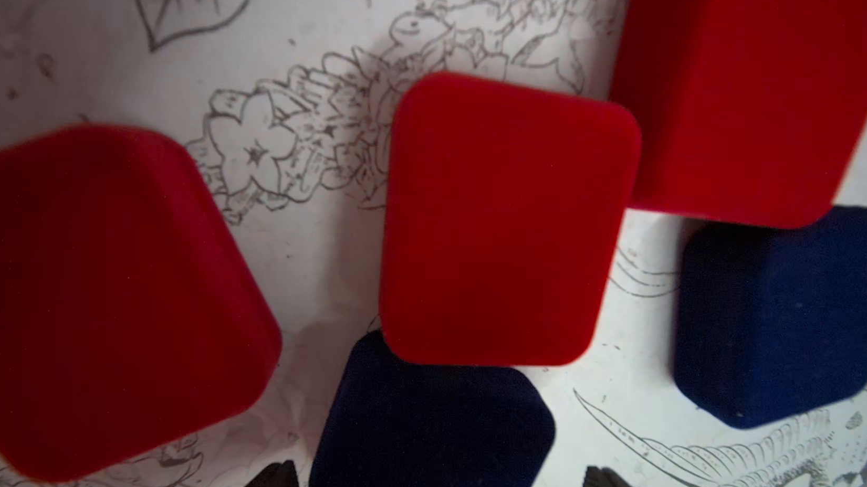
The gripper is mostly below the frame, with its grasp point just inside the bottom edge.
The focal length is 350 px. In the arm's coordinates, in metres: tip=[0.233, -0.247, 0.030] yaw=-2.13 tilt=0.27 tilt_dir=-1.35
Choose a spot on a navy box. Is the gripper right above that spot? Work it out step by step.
Navy box: at (429, 451)
Spot straight below the gripper: (443, 485)
Offset right in the picture ≈ -0.004 m
Offset up in the picture ≈ 0.014 m
Picture right, in the arm's axes = (cos(yaw), sin(yaw)) = (cos(-2.13), sin(-2.13)) = (-0.531, -0.848)
Picture up, in the arm's axes = (-sin(yaw), cos(yaw)) = (0.848, -0.531)
Move = offset right * picture right + offset up * picture up = -0.004 * (-0.531, -0.848) + 0.014 * (0.848, -0.531) = (0.014, -0.004) m
Target = tip + move = (0.233, -0.247) + (0.014, -0.004) = (0.247, -0.251) m
Distance to move = sqrt(0.014^2 + (-0.004)^2) = 0.015 m
Lined up (within 0.02 m)? 0.015 < 0.02, so yes
